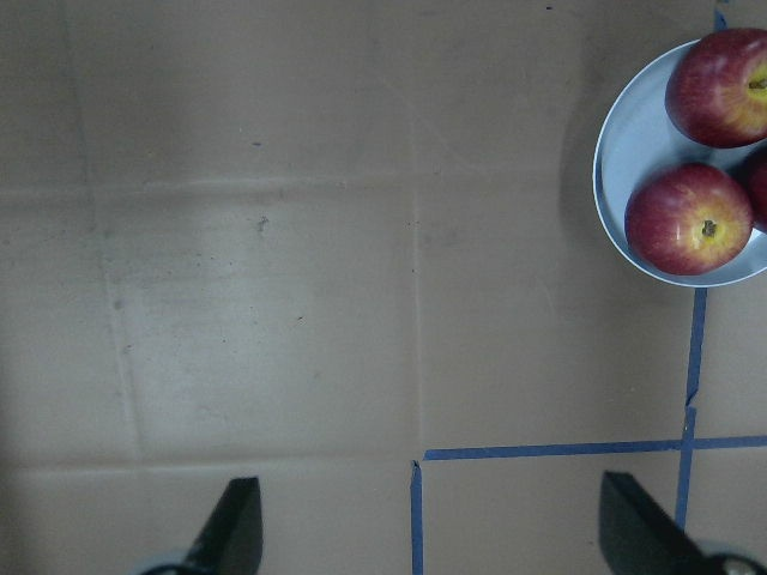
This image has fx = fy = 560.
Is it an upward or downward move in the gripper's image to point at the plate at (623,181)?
Up
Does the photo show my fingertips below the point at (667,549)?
No
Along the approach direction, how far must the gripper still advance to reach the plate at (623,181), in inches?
About 11.1 in
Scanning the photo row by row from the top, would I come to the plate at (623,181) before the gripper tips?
Yes
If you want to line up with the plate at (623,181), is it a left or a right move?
Right
